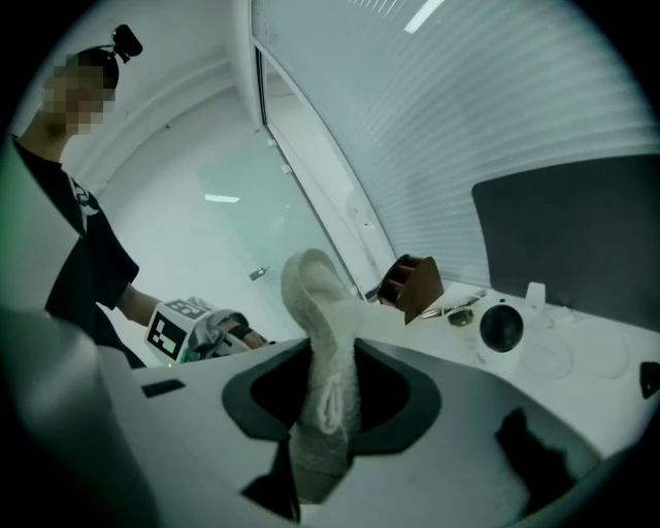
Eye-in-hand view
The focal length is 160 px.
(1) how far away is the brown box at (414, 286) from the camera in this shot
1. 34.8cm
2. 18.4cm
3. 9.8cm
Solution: 1. 34.8cm
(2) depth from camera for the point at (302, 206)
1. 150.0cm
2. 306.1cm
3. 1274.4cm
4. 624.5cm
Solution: 1. 150.0cm
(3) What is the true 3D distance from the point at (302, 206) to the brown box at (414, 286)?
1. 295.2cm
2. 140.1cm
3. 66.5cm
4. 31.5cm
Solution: 2. 140.1cm
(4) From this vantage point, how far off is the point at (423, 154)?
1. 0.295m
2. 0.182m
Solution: 1. 0.295m
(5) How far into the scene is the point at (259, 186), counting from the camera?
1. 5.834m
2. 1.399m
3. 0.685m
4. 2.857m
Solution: 2. 1.399m
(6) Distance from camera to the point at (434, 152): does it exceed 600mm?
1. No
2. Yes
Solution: 1. No
